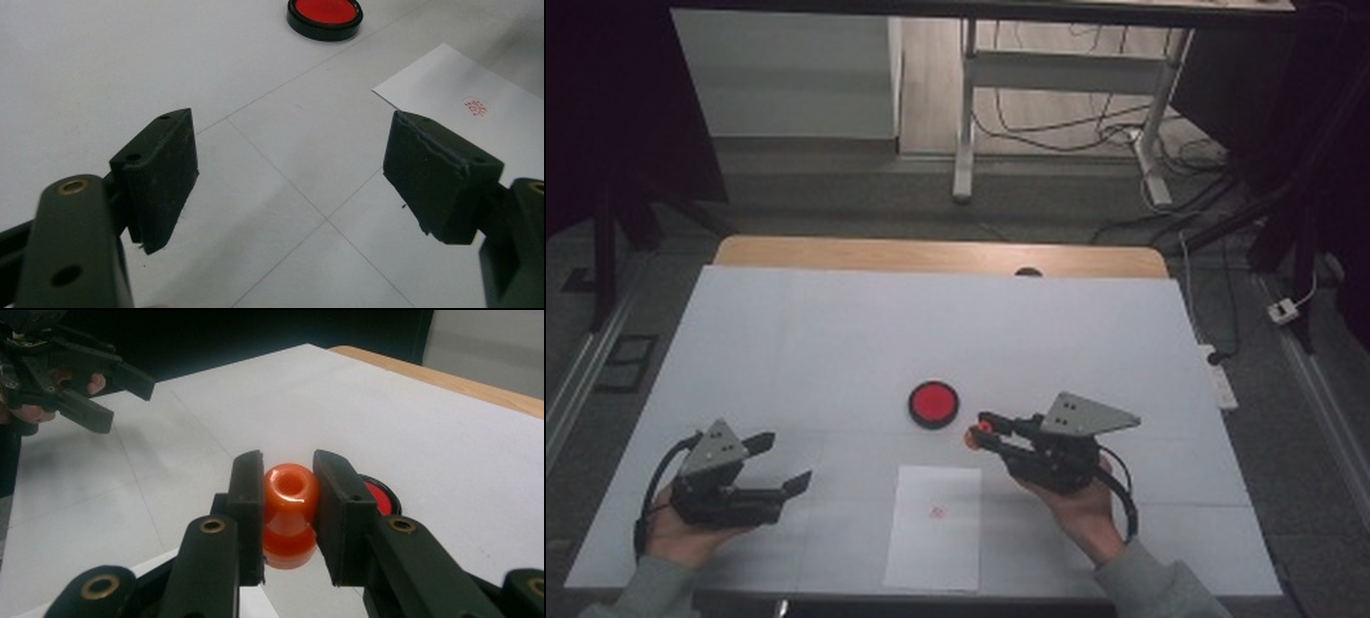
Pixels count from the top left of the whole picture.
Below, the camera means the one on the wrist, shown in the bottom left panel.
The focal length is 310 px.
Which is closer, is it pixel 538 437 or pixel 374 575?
pixel 374 575

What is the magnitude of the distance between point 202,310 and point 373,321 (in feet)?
2.352

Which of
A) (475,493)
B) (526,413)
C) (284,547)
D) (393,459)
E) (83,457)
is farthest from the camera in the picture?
(526,413)

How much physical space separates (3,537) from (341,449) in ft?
4.600

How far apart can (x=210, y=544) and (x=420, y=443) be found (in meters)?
0.297

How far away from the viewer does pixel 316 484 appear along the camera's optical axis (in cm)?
9.5

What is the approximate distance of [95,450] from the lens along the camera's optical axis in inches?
13.32

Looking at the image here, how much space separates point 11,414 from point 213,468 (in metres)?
0.195

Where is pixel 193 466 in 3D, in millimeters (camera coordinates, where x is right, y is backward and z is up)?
(-78, -305, -2)

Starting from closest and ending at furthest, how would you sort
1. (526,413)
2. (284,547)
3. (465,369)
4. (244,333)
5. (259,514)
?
(259,514), (284,547), (526,413), (244,333), (465,369)

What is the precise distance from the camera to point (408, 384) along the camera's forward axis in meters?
0.424

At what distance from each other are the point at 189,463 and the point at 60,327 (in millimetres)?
167

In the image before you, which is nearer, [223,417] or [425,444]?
[425,444]

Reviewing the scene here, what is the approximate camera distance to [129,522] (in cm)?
24.8

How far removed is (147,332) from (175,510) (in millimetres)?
545

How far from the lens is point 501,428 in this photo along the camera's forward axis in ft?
1.057

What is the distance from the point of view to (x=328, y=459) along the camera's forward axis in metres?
0.098

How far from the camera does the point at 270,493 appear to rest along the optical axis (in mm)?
93

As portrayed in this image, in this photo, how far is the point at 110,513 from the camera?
0.845ft

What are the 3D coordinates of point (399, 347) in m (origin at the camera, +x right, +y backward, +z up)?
(0.550, -1.353, 0.505)

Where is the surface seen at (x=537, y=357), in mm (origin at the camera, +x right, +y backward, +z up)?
(1078, -1291, 433)

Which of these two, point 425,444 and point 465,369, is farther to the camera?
point 465,369

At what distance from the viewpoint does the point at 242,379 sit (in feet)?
1.566
